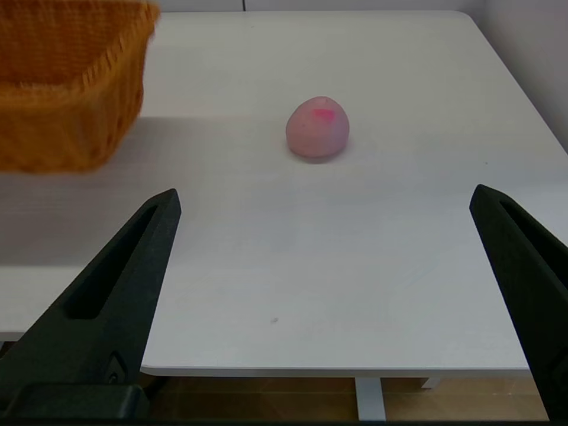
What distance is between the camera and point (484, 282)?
28.5 centimetres

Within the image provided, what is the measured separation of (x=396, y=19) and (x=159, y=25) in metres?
0.383

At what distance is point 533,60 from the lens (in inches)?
18.72

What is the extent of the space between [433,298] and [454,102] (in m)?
0.277

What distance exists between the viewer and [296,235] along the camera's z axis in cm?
31.9

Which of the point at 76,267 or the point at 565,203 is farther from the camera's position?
the point at 565,203

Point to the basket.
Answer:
[22,89]

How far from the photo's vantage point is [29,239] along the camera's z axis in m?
0.324

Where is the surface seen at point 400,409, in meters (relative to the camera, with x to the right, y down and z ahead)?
(0.269, 0.451, 0.866)

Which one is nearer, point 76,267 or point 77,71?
point 76,267

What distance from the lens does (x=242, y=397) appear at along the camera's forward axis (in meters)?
0.873

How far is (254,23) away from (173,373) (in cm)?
54.9

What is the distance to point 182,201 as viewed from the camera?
349mm

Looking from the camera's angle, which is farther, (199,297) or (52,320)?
(199,297)

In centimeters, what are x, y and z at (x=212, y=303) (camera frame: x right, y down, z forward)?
(-5.2, 6.6, 27.9)

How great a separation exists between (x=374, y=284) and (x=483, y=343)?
81 mm

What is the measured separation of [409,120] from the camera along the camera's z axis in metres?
0.427

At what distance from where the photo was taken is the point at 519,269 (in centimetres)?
9.6
